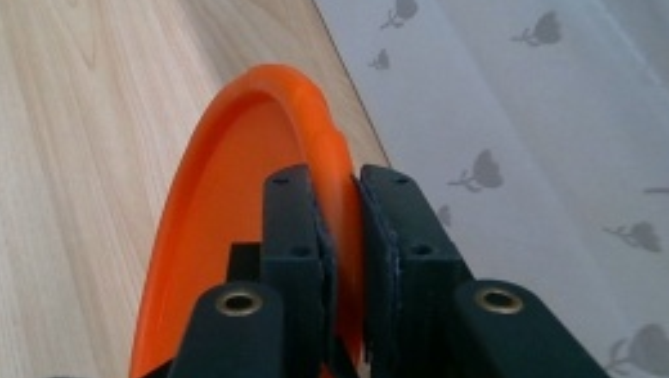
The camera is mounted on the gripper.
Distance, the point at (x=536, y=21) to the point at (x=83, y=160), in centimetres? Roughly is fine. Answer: 24
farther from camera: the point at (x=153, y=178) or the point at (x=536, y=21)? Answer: point at (x=153, y=178)
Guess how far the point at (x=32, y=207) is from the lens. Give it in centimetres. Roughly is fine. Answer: 28
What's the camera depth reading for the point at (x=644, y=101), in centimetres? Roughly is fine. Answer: 19
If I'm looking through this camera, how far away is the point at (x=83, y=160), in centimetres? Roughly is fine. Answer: 30
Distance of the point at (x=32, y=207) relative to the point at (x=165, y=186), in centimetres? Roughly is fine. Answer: 7
